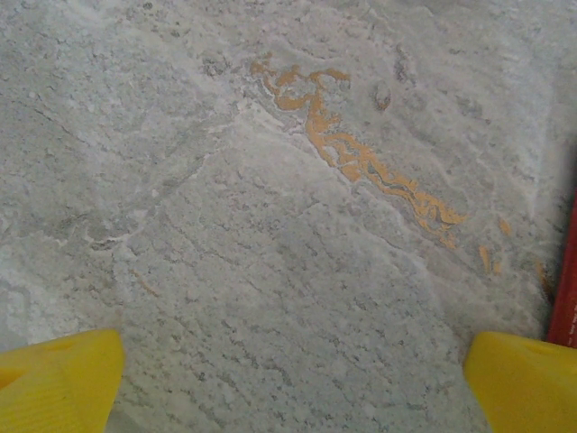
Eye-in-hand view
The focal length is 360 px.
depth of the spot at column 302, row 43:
3.9 inches
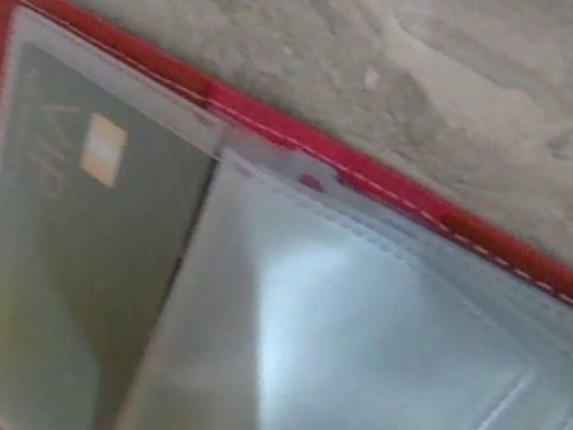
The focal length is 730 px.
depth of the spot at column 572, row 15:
3.7 inches
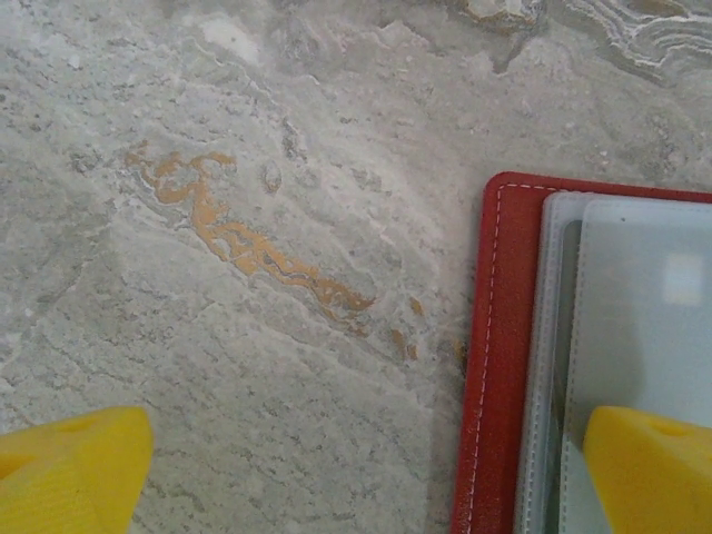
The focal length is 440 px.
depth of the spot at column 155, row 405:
4.1 inches
